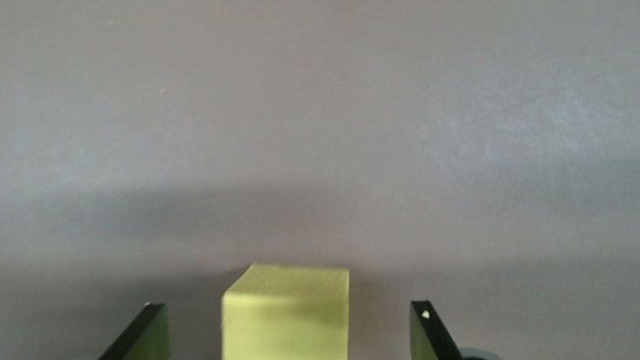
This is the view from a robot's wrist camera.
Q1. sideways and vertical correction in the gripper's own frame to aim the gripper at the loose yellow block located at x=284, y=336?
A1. 4 millimeters to the left and 27 millimeters down

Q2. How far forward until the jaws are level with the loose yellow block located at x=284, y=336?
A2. 25 millimeters

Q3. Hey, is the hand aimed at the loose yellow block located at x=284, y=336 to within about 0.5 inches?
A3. nope

